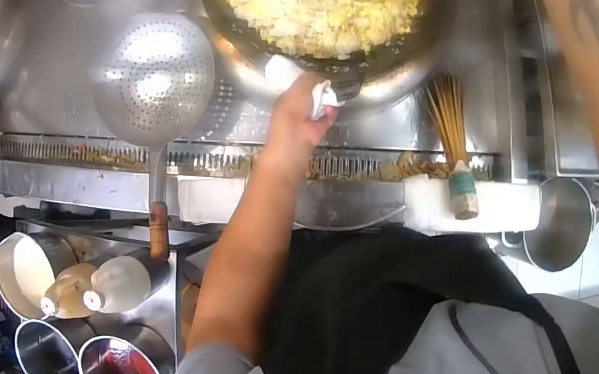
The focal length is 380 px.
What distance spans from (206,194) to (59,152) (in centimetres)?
40.0

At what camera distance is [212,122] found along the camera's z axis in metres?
0.74

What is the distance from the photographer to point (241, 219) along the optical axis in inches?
17.10

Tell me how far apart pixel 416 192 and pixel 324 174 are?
0.617ft

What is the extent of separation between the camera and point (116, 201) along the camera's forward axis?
2.295ft

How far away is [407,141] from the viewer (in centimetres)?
76.5

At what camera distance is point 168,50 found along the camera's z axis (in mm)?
698

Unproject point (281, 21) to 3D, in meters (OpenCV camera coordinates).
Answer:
(-0.034, -0.275, 0.589)

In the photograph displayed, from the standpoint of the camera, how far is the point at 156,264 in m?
0.69

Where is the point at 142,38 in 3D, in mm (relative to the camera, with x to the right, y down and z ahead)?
(-326, -293, 680)

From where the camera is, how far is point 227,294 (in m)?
0.39

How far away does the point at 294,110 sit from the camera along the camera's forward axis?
46.9cm

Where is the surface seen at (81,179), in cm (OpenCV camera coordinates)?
(-44.8, -0.3, 68.6)

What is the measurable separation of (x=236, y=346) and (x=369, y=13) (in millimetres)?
556

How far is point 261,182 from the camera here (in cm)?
44.5
